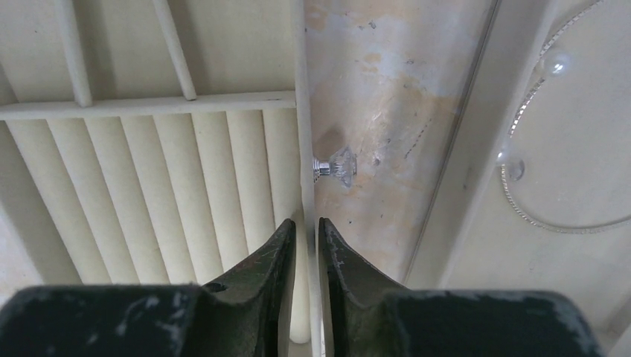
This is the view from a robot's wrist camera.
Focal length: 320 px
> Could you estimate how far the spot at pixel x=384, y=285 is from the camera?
7.6 cm
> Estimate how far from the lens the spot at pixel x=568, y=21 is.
12.9 cm
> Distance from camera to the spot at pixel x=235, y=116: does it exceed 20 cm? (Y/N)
N
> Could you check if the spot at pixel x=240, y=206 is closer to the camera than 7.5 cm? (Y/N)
N
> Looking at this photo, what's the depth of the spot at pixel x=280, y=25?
12.9 cm
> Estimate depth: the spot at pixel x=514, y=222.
17.0 cm
